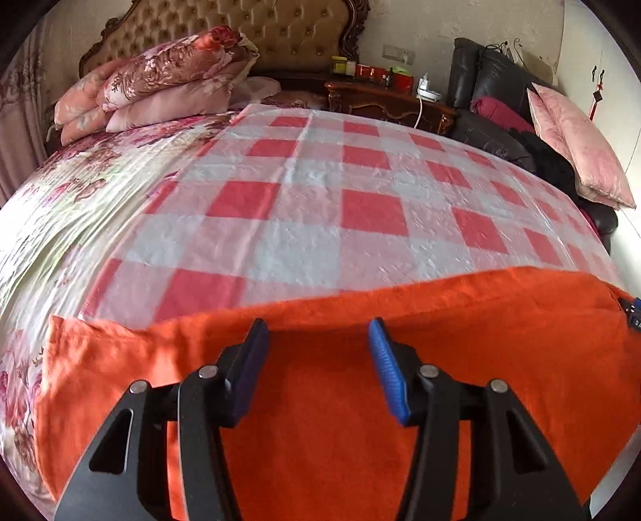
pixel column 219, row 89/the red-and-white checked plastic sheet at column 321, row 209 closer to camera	The red-and-white checked plastic sheet at column 321, row 209
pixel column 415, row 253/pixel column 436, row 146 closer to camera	Pixel column 415, row 253
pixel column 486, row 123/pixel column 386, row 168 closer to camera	Pixel column 386, row 168
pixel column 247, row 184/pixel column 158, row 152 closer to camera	Pixel column 247, row 184
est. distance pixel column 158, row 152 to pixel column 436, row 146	69.6 cm
